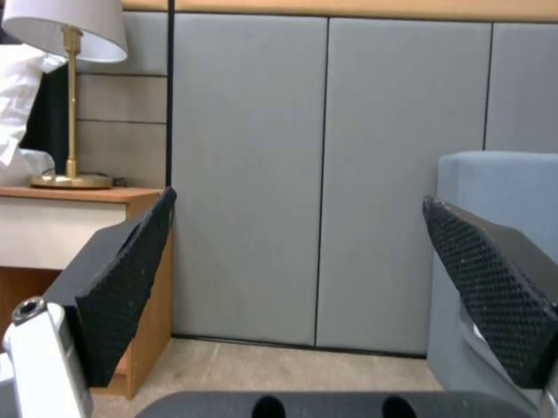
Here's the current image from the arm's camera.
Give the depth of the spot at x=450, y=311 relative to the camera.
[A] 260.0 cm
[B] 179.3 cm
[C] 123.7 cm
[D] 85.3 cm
[D] 85.3 cm
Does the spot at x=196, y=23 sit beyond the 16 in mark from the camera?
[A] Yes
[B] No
[A] Yes
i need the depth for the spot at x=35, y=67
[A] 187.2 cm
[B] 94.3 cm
[B] 94.3 cm
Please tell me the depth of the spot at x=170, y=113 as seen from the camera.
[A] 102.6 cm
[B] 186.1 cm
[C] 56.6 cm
[A] 102.6 cm
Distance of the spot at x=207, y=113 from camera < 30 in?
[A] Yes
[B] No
[B] No
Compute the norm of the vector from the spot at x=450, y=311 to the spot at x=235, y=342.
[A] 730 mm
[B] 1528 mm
[A] 730 mm
